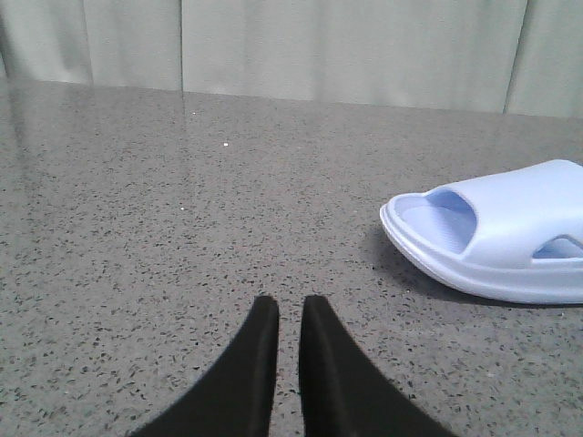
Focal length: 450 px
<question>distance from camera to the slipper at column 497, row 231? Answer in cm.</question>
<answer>24.0 centimeters</answer>
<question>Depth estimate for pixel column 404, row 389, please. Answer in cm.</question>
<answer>19.3 centimeters</answer>
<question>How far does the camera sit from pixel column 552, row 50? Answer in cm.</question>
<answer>56.8 centimeters</answer>
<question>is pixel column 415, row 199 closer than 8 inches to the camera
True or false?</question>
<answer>False</answer>
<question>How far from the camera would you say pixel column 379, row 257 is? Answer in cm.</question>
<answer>28.1 centimeters</answer>
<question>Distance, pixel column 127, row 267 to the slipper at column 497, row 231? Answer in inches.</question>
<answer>8.0 inches</answer>
